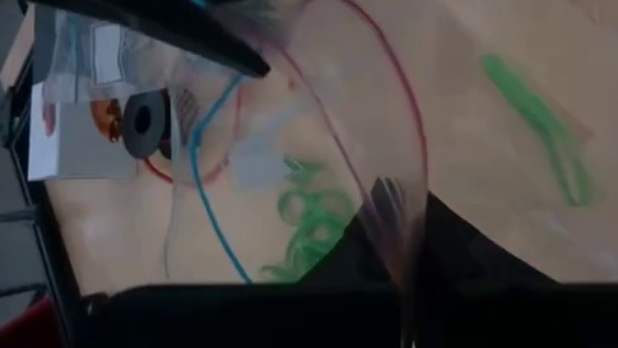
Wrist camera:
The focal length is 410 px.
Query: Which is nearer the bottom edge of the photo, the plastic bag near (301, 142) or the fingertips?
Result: the fingertips
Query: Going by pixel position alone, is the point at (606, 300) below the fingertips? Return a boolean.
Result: true
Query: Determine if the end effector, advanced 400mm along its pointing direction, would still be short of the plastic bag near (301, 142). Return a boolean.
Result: false
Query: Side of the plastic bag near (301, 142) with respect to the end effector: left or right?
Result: left
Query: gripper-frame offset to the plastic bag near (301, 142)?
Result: left 59mm, down 60mm, forward 183mm
